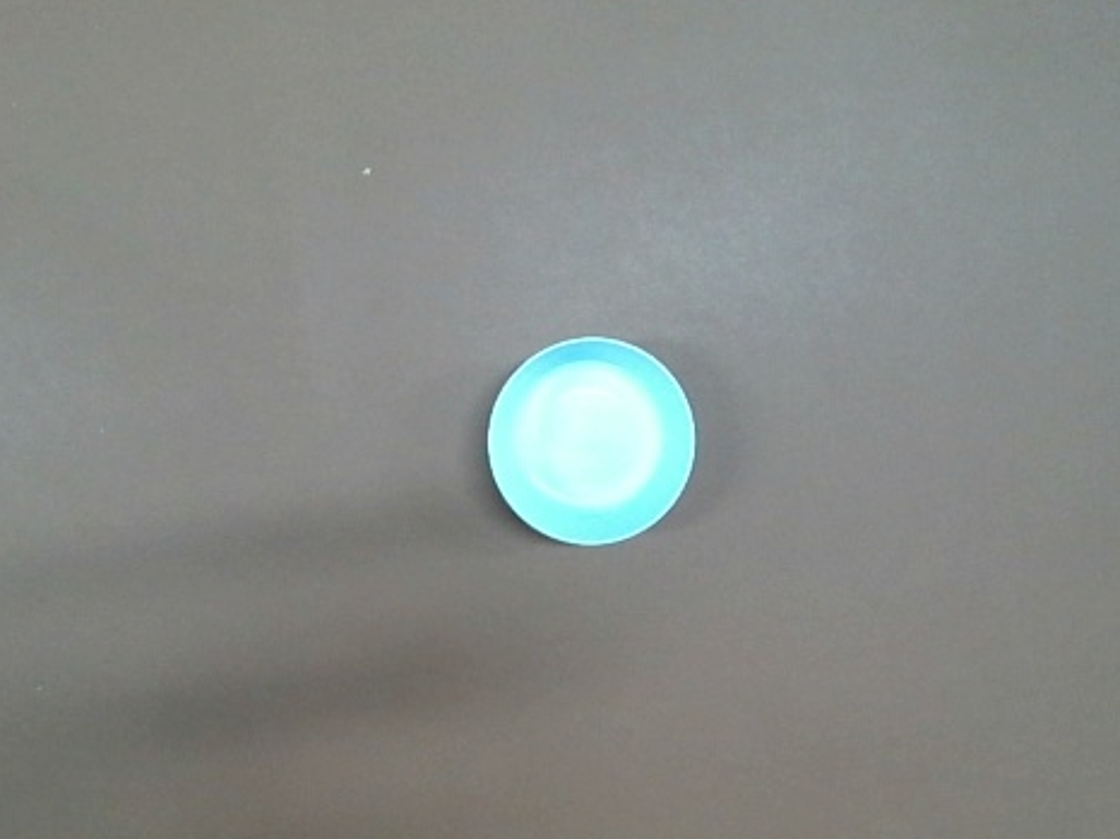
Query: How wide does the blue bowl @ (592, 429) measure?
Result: Approx. 12.4cm
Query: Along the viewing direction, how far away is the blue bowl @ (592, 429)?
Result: Approx. 57.5cm
